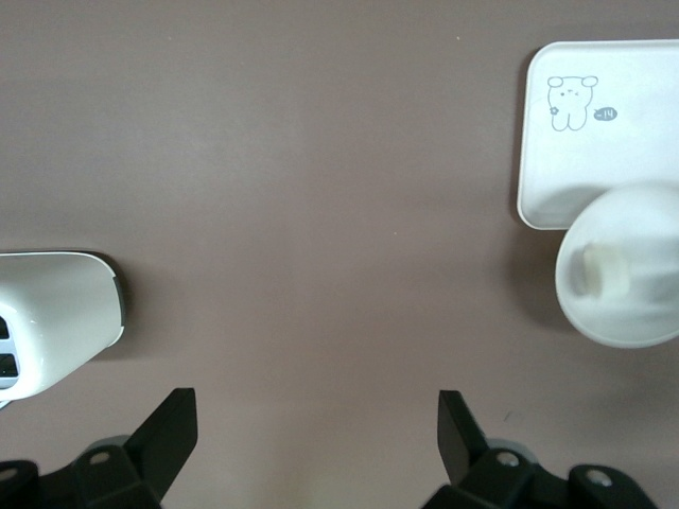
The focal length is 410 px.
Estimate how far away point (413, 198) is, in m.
0.53
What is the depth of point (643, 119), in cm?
49.7
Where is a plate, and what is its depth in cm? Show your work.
Position in the image: (637, 308)
Opposite edges: (616, 189), (616, 347)
Size in the image = 347 - 189 = 158 px
Physical size ~ 20.7 cm
Depth = focal length * physical size / size in the image = 410 * 20.7 / 158 = 53.7 cm
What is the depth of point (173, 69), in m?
0.50
